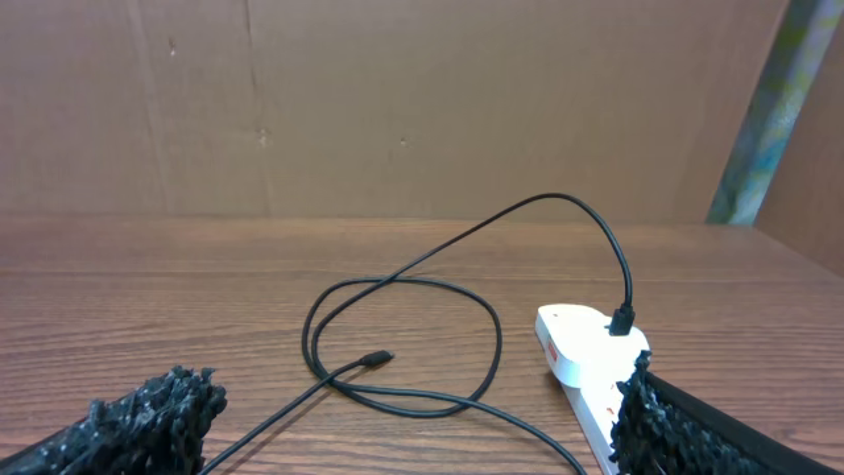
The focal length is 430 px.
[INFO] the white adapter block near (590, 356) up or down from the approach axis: down
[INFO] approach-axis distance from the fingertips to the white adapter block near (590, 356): 0.165 m
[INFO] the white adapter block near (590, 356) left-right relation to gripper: right
